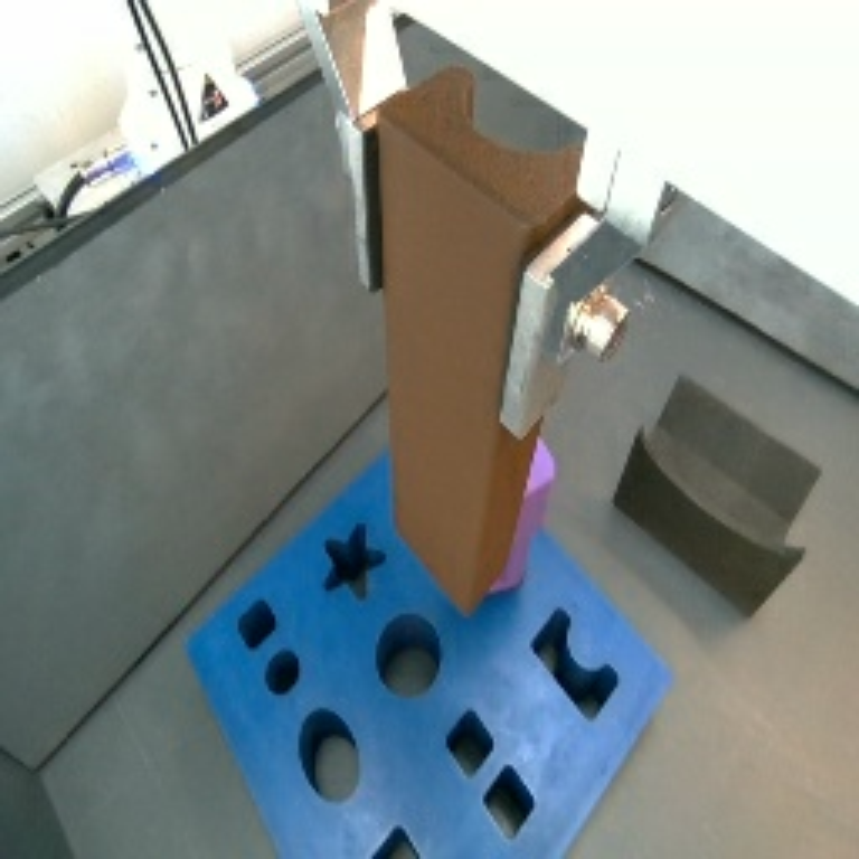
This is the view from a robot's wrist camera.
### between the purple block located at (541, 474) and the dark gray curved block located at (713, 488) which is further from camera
The dark gray curved block

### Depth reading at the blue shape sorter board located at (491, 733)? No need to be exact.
13 in

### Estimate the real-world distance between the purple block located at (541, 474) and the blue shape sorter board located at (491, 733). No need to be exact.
5 in

